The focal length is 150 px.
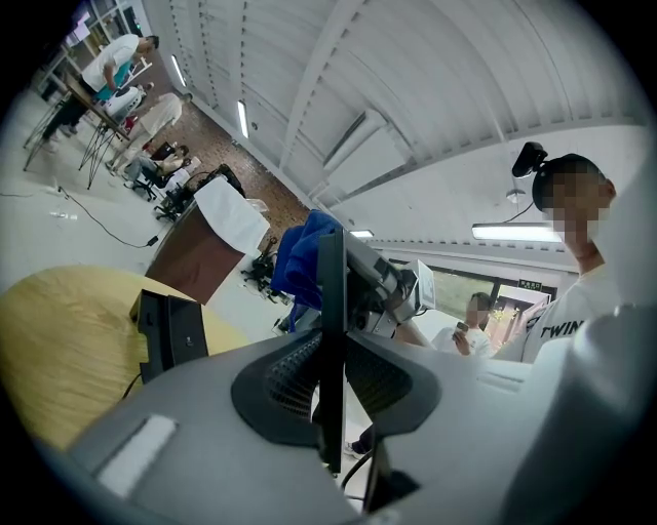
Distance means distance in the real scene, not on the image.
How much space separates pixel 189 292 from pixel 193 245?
284 mm

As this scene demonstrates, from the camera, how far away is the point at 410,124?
1.309m

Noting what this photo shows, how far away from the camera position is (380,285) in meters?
0.179

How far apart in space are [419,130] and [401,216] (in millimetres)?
1678

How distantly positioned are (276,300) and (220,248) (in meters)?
2.845

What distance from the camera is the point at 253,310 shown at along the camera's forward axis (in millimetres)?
2380

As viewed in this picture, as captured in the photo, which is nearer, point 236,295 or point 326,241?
point 326,241

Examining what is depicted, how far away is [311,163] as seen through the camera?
319.2 cm

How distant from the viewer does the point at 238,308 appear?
212.2 cm

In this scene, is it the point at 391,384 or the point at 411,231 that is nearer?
the point at 391,384

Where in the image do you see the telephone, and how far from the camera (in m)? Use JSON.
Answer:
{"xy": [331, 297], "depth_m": 0.104}

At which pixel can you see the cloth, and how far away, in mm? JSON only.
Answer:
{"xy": [303, 256], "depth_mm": 136}

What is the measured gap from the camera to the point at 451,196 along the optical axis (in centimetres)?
171.2

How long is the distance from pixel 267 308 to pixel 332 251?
3.080 m

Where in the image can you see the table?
(62, 338)

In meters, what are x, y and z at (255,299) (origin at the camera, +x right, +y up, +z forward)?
(-1.415, -0.784, 2.686)

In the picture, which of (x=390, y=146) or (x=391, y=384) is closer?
(x=391, y=384)

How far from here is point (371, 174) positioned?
2041 millimetres

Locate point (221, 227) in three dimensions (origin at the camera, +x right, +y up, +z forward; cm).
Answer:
(-55.2, 15.8, 68.0)

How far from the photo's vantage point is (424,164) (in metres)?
1.562
